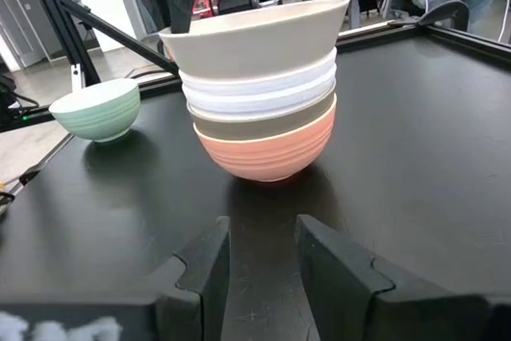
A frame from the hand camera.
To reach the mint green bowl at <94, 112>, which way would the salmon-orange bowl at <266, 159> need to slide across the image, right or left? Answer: left
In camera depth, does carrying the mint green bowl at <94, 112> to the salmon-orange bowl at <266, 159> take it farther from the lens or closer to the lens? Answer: closer
